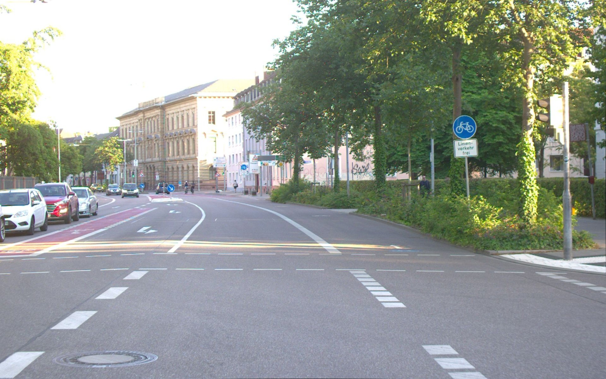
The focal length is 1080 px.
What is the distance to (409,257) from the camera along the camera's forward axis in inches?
848

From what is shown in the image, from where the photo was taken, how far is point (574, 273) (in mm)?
18157

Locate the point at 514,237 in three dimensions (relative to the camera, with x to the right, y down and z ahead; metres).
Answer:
(4.45, 1.07, 22.50)

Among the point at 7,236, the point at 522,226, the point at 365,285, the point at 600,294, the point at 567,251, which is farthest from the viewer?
the point at 7,236

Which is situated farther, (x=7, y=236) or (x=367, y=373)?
(x=7, y=236)

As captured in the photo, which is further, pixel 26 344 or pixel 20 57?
pixel 20 57

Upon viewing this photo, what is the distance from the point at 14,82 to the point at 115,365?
65.6 metres

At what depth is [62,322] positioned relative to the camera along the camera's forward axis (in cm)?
1147

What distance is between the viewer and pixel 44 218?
3501 cm

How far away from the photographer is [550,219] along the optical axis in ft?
80.1

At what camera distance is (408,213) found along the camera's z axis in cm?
3670

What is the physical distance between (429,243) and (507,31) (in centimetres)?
690

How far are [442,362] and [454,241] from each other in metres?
18.3

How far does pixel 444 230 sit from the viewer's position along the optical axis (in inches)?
1144

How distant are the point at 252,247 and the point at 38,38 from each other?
54935 mm

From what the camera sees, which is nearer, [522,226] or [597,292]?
[597,292]

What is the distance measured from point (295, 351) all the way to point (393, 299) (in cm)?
450

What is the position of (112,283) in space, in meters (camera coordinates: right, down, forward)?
(-2.77, 1.43, 15.93)

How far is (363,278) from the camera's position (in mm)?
16838

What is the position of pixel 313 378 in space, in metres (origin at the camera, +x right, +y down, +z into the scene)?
(0.10, 1.47, 8.28)

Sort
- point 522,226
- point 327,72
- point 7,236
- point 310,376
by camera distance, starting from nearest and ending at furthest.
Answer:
point 310,376
point 522,226
point 7,236
point 327,72

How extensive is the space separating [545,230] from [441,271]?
5061 millimetres

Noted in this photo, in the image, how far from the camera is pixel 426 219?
111 feet
